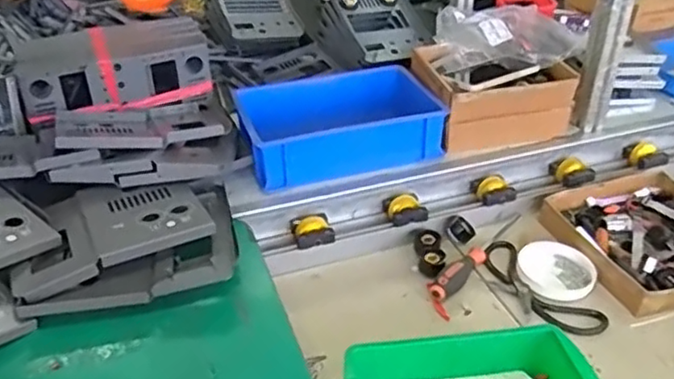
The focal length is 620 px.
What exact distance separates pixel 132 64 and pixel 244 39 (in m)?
0.30

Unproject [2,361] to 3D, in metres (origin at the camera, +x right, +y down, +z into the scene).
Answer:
(-0.341, 0.175, 0.635)

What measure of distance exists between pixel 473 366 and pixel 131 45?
698 millimetres

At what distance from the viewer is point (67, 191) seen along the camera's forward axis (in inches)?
32.18

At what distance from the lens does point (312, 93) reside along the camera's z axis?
3.487 feet

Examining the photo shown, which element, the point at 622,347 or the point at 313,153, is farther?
the point at 313,153

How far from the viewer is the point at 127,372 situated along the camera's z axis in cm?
63.5

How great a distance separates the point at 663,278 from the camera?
0.82 meters

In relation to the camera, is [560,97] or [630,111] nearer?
[560,97]

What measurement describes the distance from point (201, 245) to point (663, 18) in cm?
110.3

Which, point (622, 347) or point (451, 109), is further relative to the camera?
point (451, 109)

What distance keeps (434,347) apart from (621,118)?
625mm

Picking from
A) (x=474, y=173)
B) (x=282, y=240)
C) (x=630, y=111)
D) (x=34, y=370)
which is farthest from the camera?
(x=630, y=111)

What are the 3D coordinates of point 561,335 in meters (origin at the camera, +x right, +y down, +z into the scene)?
(0.244, 0.159, 0.679)

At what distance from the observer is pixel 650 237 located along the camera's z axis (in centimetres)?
88.5

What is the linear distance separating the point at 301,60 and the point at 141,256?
0.65m

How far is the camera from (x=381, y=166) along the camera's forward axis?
0.96 meters

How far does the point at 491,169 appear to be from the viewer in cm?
98.7

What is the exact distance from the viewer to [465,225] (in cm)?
91.3

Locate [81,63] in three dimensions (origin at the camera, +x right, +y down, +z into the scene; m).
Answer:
(-0.387, -0.191, 0.946)

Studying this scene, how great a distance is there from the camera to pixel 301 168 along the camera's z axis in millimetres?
909

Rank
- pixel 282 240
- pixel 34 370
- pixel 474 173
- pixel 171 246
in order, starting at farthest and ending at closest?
1. pixel 474 173
2. pixel 282 240
3. pixel 171 246
4. pixel 34 370

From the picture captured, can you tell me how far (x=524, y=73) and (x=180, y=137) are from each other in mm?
545
